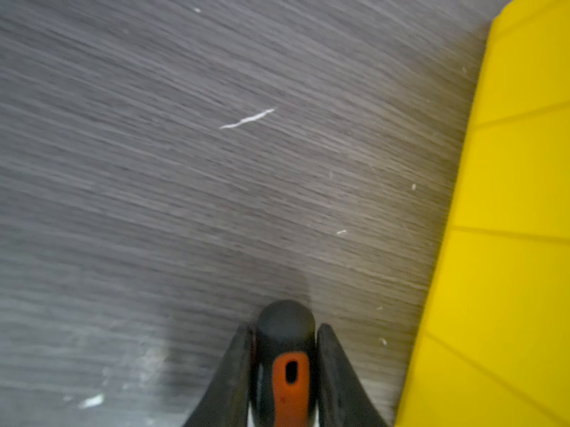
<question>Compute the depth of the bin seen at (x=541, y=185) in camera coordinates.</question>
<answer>Looks like 8.2cm.</answer>
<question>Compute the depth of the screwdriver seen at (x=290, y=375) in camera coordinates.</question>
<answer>Looks like 7.6cm.</answer>
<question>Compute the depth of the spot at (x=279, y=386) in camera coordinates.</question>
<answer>Looks like 7.3cm.</answer>
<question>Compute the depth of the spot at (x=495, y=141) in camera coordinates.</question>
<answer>Looks like 10.4cm.</answer>
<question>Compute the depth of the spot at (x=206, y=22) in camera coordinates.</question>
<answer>Looks like 9.0cm.</answer>
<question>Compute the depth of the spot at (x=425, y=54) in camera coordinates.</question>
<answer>Looks like 11.5cm.</answer>
